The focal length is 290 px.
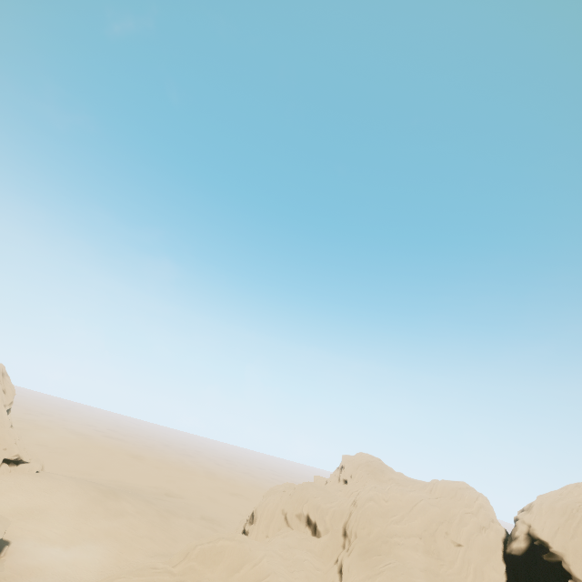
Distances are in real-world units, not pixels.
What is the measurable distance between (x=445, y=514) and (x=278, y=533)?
2527 centimetres

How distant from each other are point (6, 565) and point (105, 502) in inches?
877

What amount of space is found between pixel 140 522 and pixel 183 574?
3892cm

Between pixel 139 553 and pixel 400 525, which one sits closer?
pixel 400 525

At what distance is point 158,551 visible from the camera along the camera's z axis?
178ft

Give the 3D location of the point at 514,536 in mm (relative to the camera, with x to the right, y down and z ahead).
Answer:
(29657, 32556, 38656)

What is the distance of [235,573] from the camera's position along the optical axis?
3180cm

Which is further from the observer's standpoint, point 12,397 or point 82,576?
point 12,397

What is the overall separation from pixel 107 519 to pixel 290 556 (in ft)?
128

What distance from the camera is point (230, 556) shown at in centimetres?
3291

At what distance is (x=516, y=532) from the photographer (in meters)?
38.4

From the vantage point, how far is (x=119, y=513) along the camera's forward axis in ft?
192

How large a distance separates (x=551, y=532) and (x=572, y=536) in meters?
1.94

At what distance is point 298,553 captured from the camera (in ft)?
128

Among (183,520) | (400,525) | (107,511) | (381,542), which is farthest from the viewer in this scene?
(183,520)

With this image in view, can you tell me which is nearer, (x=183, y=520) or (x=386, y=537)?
(x=386, y=537)

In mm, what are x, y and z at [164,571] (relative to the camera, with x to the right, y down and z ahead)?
(-13248, 29298, 30391)

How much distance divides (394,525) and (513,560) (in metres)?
15.0

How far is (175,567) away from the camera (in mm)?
31219

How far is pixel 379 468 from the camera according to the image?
5597cm

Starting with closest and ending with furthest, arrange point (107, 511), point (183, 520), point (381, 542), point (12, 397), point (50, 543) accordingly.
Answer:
point (381, 542), point (50, 543), point (107, 511), point (12, 397), point (183, 520)

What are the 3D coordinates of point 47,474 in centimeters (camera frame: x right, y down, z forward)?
(-5235, 3943, 6262)

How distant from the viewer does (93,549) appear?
46.8 metres
